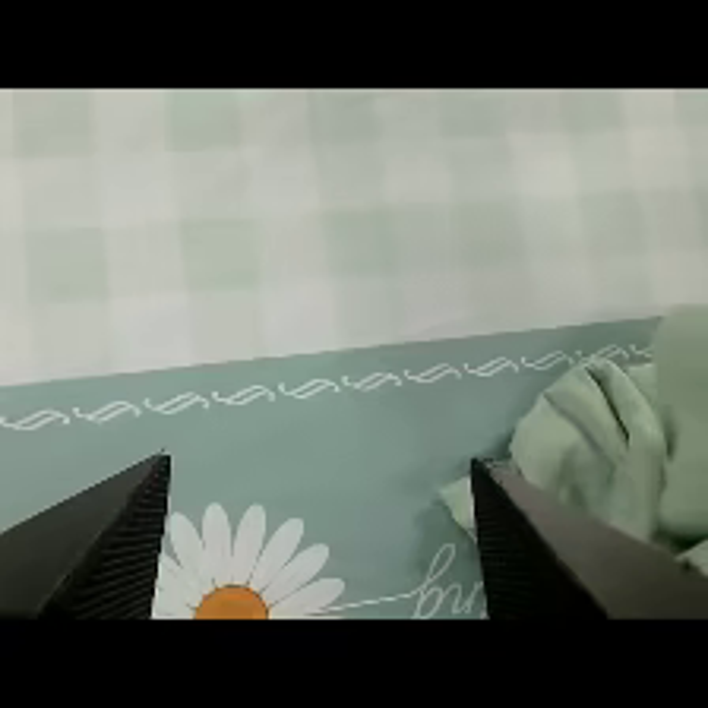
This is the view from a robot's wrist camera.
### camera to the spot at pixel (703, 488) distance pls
Around 43.3 centimetres.

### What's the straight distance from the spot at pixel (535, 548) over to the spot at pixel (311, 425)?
Around 30.7 centimetres.

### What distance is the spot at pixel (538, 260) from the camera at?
Around 43.8 centimetres.

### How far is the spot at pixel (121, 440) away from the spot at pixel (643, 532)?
Around 28.9 centimetres.

